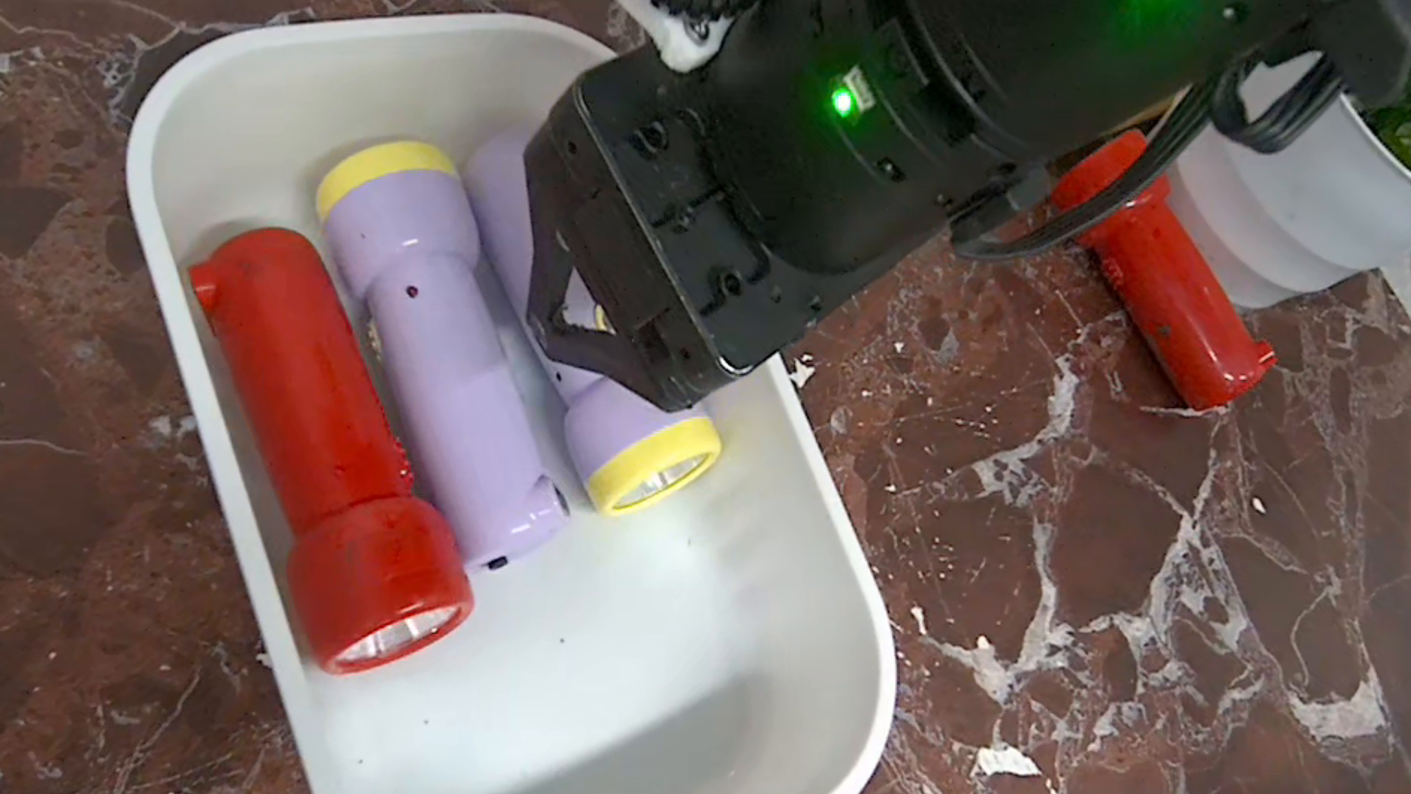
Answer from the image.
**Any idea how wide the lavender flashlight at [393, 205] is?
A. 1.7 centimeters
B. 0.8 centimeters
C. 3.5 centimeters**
C.

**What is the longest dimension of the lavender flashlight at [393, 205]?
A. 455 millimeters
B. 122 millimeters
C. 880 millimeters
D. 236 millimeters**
B.

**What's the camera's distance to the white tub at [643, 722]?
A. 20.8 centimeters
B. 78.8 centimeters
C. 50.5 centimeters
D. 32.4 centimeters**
D.

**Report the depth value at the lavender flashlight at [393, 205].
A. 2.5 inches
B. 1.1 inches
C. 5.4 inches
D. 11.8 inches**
D.

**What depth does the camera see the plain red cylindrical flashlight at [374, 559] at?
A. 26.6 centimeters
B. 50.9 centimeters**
A.

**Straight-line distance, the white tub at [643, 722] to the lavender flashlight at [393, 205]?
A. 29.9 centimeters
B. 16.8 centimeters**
B.

